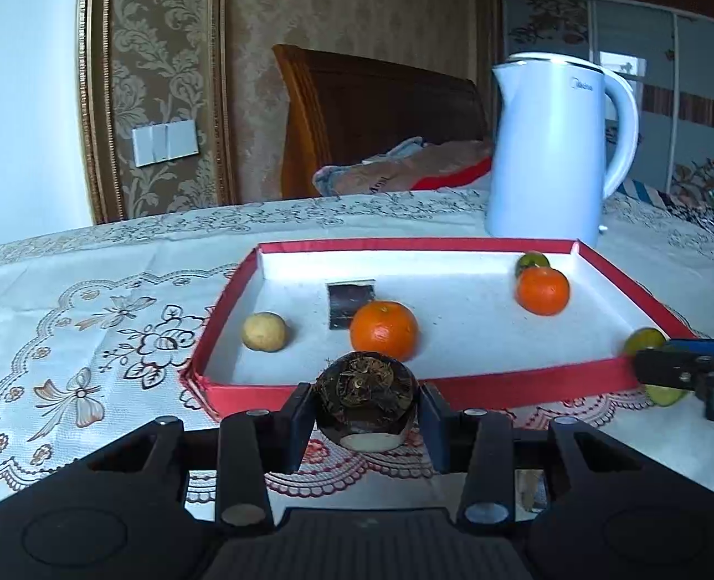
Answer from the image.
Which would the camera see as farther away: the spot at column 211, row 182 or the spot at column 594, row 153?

The spot at column 211, row 182

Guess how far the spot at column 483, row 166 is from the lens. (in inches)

61.4 inches

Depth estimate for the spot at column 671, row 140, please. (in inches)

98.9 inches

